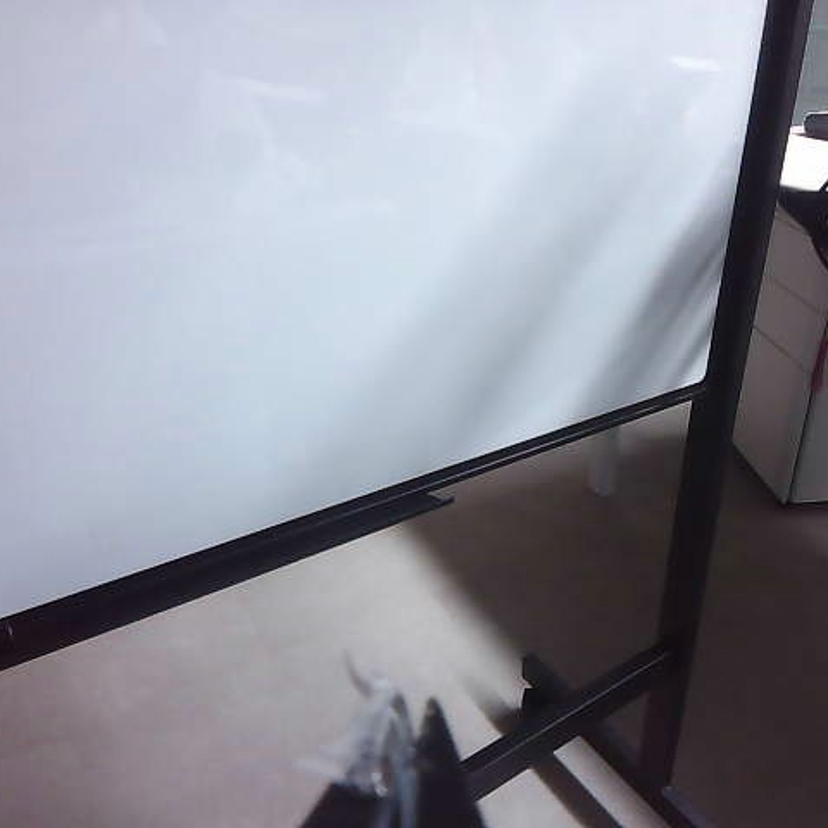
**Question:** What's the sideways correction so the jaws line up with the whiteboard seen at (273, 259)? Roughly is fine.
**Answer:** Left: 0.12 m.

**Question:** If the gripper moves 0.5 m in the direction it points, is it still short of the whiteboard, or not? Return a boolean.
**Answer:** False

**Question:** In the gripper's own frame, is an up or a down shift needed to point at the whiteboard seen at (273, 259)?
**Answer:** Down.

